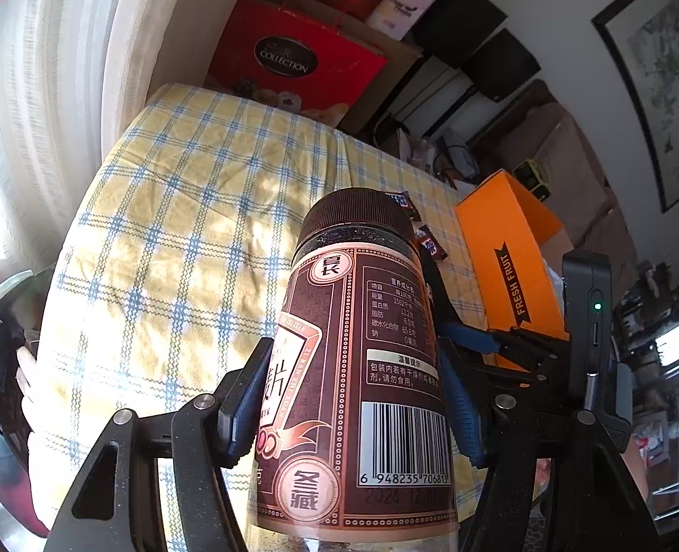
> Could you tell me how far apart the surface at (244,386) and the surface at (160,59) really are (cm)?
32.5cm
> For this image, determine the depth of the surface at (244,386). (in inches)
3.2in
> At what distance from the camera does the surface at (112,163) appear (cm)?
16.2cm
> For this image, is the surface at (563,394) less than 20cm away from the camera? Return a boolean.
True
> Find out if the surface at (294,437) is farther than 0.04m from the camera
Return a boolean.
True
